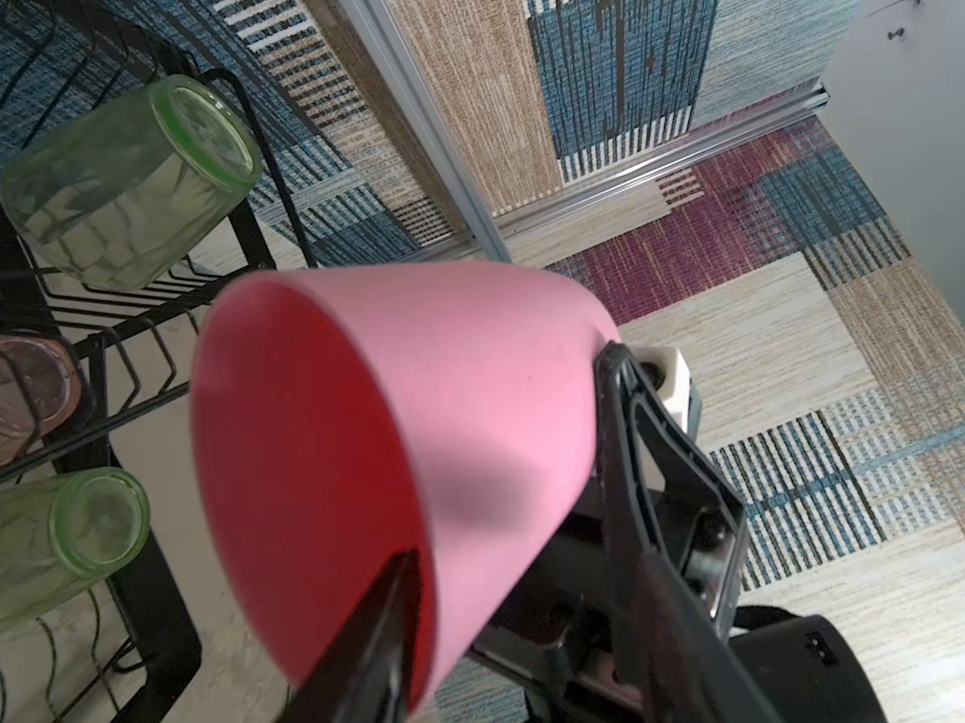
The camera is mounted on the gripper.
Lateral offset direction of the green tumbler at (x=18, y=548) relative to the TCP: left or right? left
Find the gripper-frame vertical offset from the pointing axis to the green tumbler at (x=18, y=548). 0.168 metres down
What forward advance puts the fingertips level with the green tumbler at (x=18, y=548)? 0.136 metres
